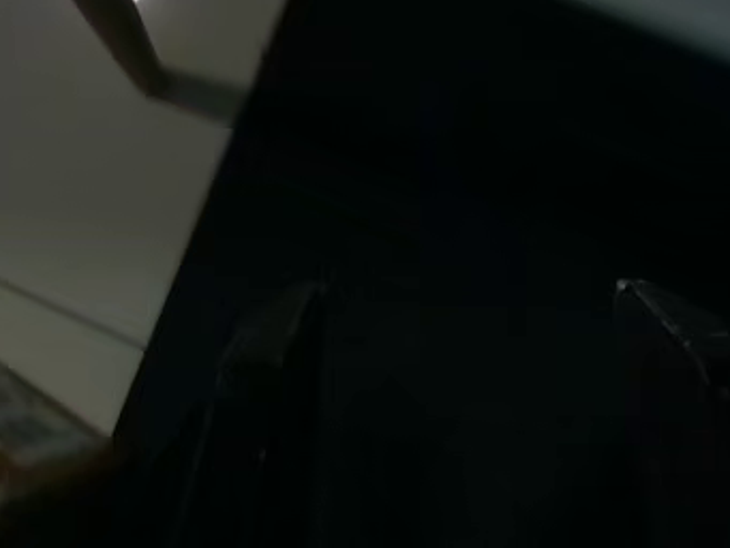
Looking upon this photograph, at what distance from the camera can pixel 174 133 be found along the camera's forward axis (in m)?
0.68

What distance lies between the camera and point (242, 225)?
0.67m

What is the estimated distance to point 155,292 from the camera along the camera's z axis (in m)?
0.69

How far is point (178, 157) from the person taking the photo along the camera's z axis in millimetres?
682

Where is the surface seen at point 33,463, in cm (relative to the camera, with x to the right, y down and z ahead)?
(-21.6, 12.3, 58.8)

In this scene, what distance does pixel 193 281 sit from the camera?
2.223 feet

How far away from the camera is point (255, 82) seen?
66.6 cm

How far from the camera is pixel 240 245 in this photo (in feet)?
2.20

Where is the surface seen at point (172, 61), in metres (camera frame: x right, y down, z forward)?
(-0.150, -0.168, 0.681)

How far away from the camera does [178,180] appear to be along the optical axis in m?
0.68

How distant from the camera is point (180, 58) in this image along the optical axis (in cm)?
68.0

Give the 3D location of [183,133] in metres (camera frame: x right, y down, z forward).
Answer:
(-0.141, -0.110, 0.681)
